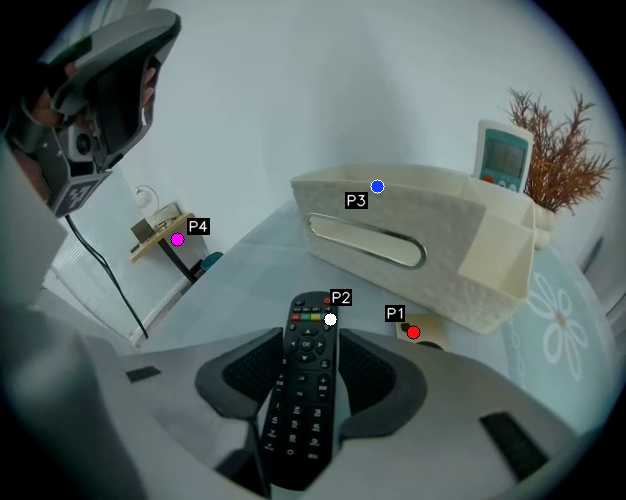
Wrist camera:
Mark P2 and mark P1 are 69 millimetres apart.
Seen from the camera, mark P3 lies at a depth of 91 millimetres.
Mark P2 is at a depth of 120 millimetres.
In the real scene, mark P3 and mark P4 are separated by 1477 millimetres, point to point.
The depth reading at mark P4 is 978 millimetres.
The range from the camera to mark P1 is 94 millimetres.
